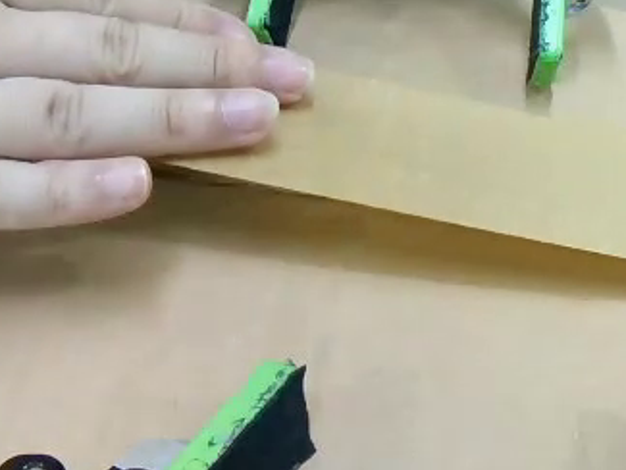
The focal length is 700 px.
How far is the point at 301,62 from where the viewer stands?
0.608ft

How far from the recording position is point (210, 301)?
0.17m

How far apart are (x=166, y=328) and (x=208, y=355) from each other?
0.53 inches

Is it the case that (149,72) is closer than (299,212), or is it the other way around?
(149,72)

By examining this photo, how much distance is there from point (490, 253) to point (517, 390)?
4.2cm

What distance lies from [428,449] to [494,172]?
0.08m

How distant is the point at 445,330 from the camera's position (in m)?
0.16

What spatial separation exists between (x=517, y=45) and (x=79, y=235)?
0.16 m

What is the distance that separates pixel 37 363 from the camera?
0.16m

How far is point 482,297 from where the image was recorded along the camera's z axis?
16.8 cm

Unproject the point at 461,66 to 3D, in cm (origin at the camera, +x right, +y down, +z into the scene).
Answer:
(4.8, -5.6, 22.2)

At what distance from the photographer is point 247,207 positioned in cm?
19.2

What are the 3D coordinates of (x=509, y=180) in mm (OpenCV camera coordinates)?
(51, -14, 178)

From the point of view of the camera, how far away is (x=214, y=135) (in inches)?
6.59

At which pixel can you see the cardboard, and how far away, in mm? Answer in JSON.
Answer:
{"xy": [482, 415], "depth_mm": 146}

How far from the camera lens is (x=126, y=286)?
0.583 ft

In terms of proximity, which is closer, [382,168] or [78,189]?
[78,189]
